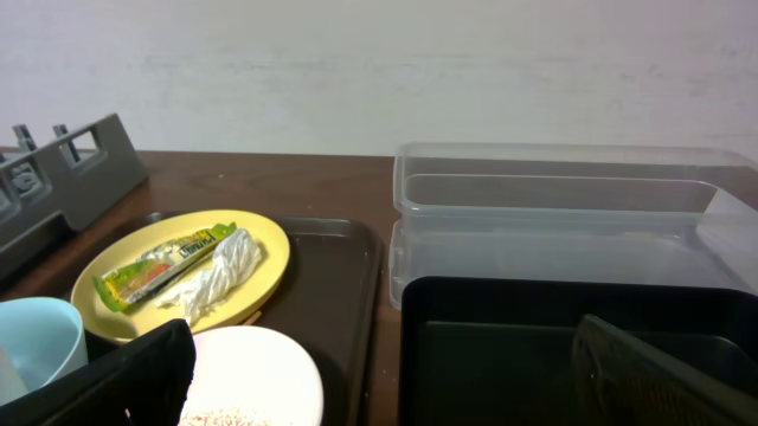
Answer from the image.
- how far ahead along the gripper direction is the brown tray at pixel (316, 309)
- About 19.4 cm
- how far ahead along the gripper direction is the light blue bowl at pixel (40, 320)
- About 14.4 cm
- how far ahead along the gripper direction is the yellow plate at pixel (116, 326)
- About 16.8 cm
- Which way to the yellow plate at pixel (116, 326) from the tool tip, left or right?
- Left
- If you want to line up with the brown tray at pixel (316, 309), is it a left or a right move?
- Left
- To get my fingers lined up with the light blue bowl at pixel (40, 320), which way and how far do I move sideways?
- Left 24.3 cm
